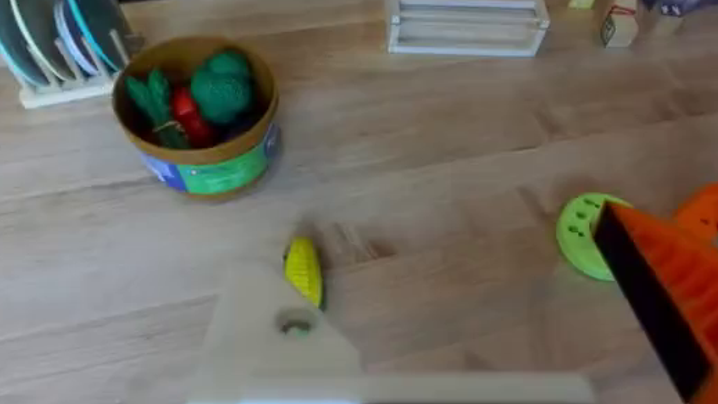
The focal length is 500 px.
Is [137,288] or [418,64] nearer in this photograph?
[137,288]

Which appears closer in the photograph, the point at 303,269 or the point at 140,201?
the point at 303,269

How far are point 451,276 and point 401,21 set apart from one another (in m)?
0.315

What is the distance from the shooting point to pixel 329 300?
449 millimetres

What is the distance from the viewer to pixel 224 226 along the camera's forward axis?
0.480 meters

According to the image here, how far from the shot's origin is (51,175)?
0.499 meters

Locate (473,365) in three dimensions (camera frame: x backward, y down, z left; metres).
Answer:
(-0.427, 0.139, -0.097)

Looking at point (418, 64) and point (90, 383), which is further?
point (418, 64)

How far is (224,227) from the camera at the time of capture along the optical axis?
1.575ft

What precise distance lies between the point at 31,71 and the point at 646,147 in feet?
2.125

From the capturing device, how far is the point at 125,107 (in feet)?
1.436

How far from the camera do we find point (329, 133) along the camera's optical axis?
1.788 feet

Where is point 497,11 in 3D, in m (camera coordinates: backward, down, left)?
(-0.600, -0.228, -0.166)

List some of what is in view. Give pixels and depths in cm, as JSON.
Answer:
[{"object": "yellow vegetable", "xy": [303, 271], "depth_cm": 42.8}]

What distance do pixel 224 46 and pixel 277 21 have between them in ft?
0.580

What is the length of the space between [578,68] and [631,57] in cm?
7.8

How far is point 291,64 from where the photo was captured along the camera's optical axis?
59.4cm

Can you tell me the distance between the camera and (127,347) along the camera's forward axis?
1.374ft
